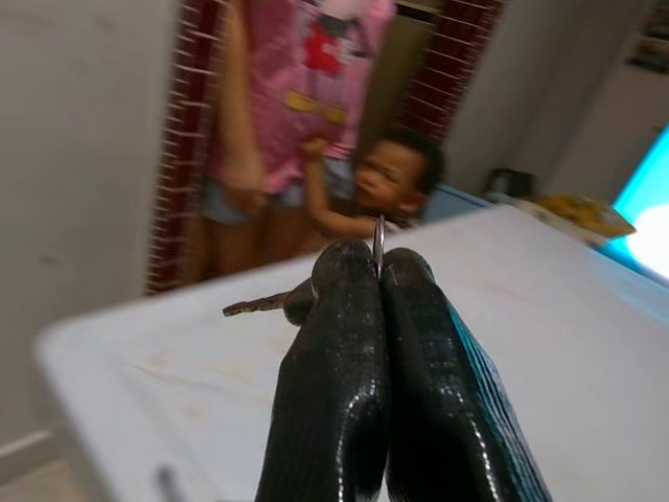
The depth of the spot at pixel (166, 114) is 65.6 cm.
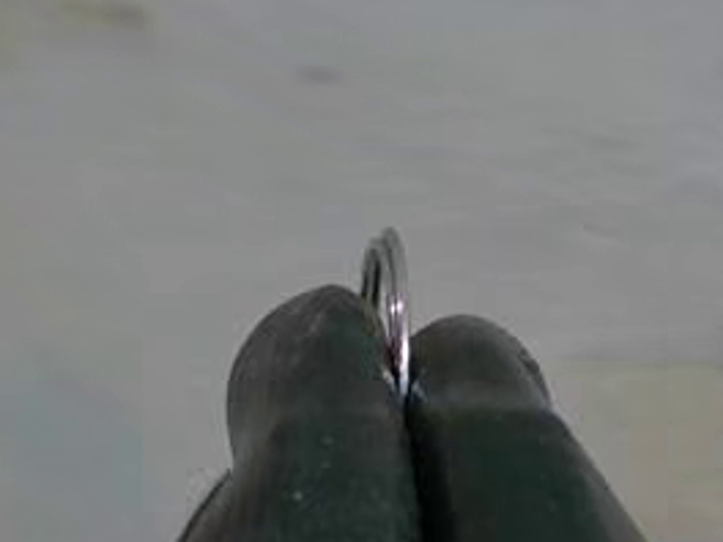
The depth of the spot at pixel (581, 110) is 24.6 cm.
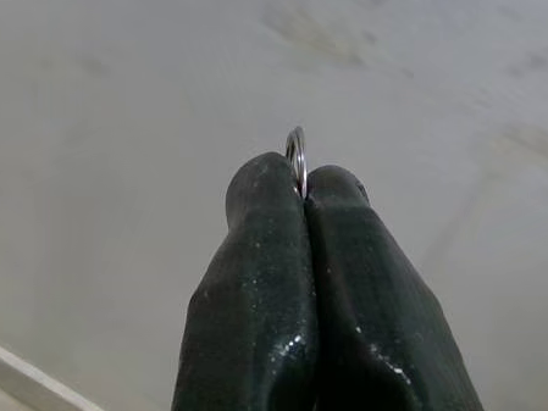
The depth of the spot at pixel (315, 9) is 48.9 cm.
